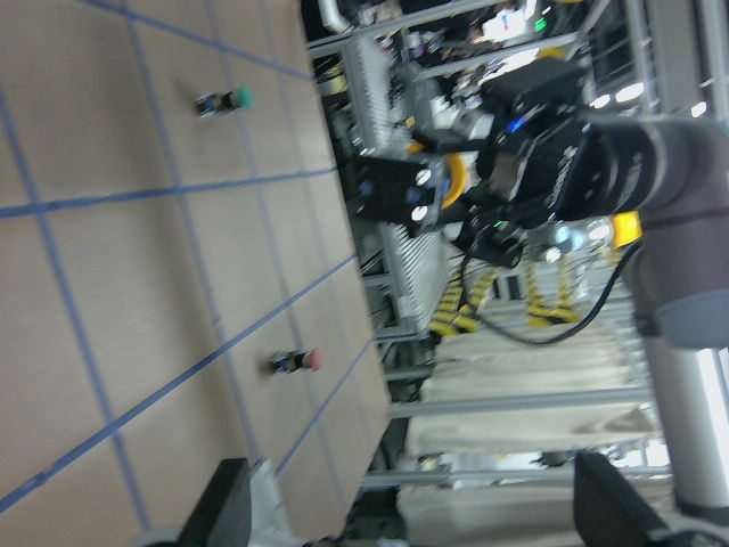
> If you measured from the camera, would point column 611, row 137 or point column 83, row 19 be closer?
point column 611, row 137
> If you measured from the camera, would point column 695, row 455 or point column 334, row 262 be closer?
point column 695, row 455
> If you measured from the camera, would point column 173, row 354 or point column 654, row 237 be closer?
point column 654, row 237
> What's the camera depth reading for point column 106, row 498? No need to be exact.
547 mm
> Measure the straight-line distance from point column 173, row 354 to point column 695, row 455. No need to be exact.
607 mm
